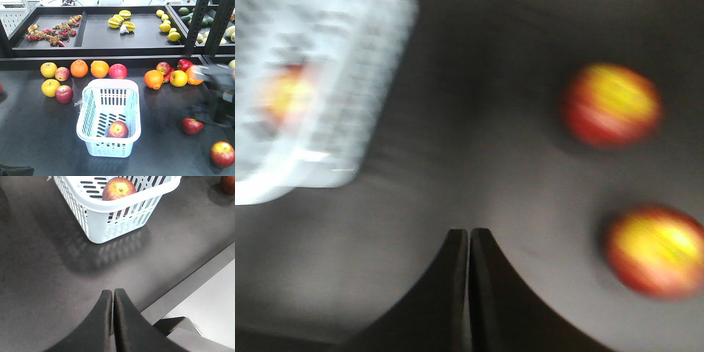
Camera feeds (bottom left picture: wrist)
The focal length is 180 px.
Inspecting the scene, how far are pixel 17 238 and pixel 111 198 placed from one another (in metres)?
0.213

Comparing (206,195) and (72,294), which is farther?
(206,195)

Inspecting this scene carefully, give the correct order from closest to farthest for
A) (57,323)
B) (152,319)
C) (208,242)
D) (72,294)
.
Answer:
(152,319) → (57,323) → (72,294) → (208,242)

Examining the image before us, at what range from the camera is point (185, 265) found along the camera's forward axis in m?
0.396

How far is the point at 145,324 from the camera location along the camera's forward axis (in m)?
0.078

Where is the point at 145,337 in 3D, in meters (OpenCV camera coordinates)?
(0.011, 0.030, 0.067)

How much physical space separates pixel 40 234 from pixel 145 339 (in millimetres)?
376

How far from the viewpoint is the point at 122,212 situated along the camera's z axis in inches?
12.57

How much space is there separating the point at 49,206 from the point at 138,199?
245 millimetres

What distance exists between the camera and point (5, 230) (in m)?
0.385

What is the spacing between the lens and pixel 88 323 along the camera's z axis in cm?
7.8

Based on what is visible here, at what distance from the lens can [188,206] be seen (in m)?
0.486

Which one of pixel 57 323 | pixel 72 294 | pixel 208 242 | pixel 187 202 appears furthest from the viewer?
pixel 187 202

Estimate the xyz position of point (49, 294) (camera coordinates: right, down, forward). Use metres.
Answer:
(-0.120, 0.070, 0.333)

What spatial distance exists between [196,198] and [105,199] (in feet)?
0.889

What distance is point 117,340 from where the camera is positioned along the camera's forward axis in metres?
0.089

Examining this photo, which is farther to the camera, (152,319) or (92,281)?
(92,281)

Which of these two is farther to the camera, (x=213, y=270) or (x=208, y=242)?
(x=208, y=242)

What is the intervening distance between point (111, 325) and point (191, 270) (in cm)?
33.4

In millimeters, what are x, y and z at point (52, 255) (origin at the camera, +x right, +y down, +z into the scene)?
(-129, -2, 371)

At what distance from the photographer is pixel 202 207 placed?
492 millimetres

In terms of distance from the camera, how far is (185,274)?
38.4cm

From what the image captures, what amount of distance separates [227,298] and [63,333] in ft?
3.347
